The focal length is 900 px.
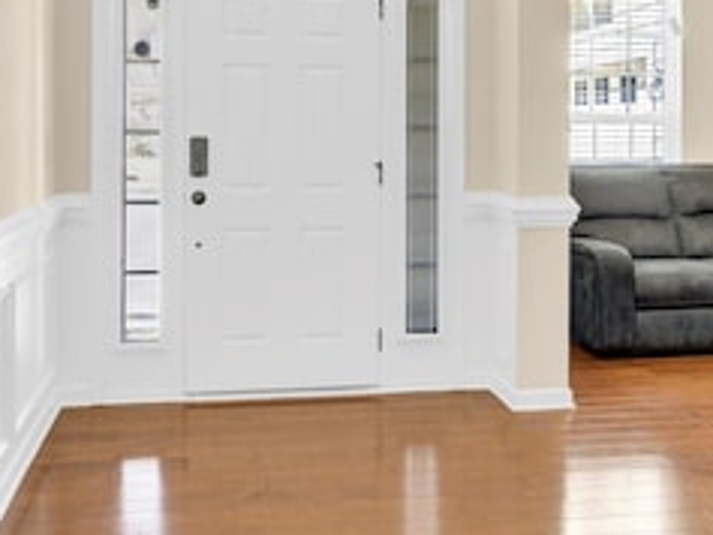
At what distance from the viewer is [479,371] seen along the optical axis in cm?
460

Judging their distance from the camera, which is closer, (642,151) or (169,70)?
(169,70)

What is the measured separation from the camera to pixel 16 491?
11.0 feet

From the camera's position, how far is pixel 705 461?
364 cm

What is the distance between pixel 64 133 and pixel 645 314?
3231 millimetres

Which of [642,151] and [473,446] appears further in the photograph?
[642,151]

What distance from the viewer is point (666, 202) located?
5699 mm

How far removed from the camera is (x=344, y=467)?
362 cm

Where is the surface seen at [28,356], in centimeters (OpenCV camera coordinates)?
(-128, 32, 364)

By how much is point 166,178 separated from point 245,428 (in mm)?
1185

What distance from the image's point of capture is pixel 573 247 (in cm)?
534

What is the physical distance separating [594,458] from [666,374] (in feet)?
4.57

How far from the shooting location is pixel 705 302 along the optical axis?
512cm

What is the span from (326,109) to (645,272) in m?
2.14

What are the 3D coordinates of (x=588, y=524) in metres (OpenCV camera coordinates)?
(0.76, 0.82, 3.11)

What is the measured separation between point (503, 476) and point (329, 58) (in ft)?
6.67

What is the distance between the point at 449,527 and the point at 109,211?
216 cm

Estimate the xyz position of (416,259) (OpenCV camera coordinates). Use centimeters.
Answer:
(30, -6, 455)

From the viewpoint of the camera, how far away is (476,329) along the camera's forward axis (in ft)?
15.1

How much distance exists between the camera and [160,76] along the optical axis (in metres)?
4.17
